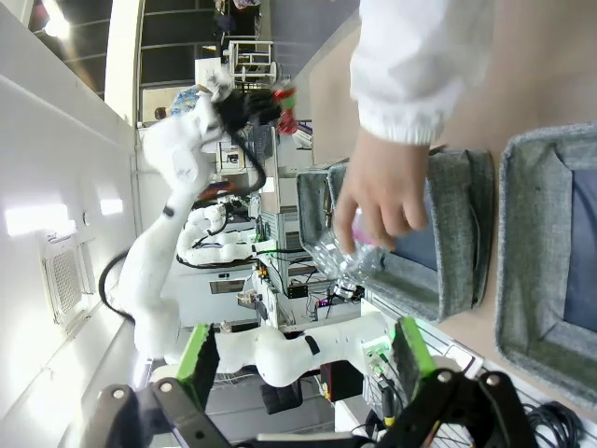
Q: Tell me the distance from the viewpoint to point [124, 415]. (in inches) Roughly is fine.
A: 3 inches
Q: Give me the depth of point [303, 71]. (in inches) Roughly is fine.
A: 137 inches
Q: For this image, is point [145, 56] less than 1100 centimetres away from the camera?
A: yes
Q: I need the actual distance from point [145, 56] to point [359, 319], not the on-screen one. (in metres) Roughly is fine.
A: 5.61 metres
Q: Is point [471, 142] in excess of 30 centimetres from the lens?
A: yes
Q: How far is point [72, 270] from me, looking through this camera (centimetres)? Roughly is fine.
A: 261 centimetres
